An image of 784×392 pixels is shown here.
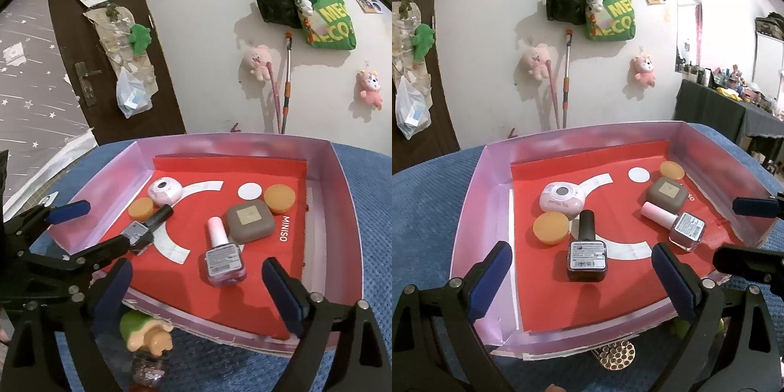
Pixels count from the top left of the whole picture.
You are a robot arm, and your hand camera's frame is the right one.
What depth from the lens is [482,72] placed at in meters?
0.876

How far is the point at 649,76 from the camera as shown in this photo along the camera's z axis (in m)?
1.072

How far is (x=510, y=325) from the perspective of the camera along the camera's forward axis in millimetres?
120

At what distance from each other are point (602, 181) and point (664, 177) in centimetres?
8.6

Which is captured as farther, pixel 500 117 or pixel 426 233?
pixel 500 117

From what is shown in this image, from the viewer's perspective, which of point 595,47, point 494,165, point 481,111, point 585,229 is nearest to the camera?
point 585,229

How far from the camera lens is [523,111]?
1161 millimetres

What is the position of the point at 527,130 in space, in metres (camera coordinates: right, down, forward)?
(-0.442, -0.485, 1.267)

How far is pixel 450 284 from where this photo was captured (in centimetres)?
6.0

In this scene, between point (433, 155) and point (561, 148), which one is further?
point (433, 155)

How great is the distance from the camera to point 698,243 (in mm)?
178

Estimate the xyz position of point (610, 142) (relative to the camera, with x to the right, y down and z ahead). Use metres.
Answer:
(0.034, -0.077, 0.264)

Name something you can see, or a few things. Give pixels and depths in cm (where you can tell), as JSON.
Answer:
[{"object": "pink-walled box", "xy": [480, 193], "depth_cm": 17.6}, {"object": "gold perforated disc", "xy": [617, 354]}, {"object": "grey square case", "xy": [667, 195], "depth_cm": 21.2}, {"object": "dark nail polish bottle", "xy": [587, 250], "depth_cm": 15.7}, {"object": "pink-capped polish bottle", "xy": [676, 225], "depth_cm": 17.8}]

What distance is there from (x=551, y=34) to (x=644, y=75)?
26.95 inches

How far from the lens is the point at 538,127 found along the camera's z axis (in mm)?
1275

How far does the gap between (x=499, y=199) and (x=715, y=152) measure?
0.315m

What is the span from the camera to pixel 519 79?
991 millimetres

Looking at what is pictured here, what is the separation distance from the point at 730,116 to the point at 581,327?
134.2 cm
